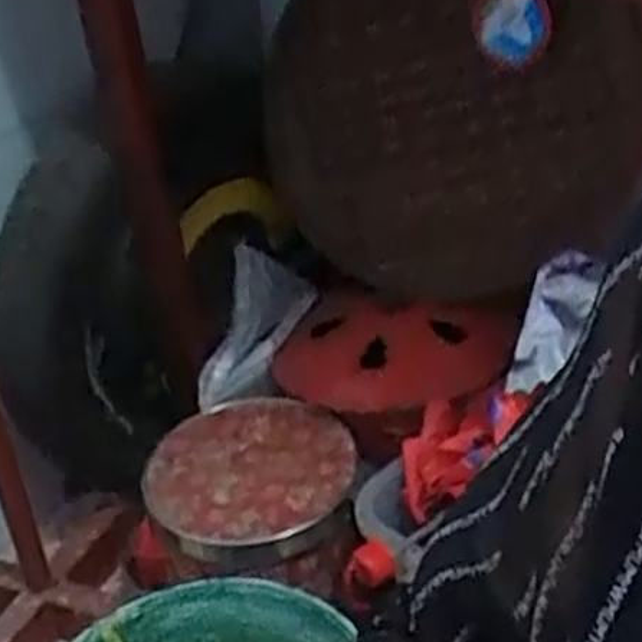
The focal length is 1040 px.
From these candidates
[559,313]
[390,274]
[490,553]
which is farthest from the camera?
[390,274]

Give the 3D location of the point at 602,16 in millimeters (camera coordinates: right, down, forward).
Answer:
(326, -352, 1204)

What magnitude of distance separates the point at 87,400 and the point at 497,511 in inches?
45.96

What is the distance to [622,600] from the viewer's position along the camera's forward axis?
25.3 cm

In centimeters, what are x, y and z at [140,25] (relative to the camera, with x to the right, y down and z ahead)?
(-20.8, -34.1, 121.5)

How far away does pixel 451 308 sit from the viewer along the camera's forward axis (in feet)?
4.26

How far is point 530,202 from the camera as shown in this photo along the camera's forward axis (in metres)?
1.26

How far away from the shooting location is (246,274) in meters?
1.39

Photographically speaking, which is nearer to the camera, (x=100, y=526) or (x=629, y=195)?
(x=629, y=195)

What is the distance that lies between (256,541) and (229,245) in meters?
0.46

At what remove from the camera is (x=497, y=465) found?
344 mm

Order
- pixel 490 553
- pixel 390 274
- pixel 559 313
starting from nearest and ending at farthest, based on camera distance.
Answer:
pixel 490 553
pixel 559 313
pixel 390 274

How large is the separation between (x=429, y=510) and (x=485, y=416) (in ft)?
0.39

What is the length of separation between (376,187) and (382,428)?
0.35 meters

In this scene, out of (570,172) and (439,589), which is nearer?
(439,589)

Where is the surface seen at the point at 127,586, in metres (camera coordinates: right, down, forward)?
(-0.262, 0.360, 1.398)

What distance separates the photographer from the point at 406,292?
1376 mm

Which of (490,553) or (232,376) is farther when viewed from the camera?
(232,376)

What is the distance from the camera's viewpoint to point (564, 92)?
4.059ft

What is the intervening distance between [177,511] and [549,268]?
52.1 cm

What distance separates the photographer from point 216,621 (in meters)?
0.95

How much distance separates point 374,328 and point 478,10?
1.346 feet

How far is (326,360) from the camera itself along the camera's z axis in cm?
131.1
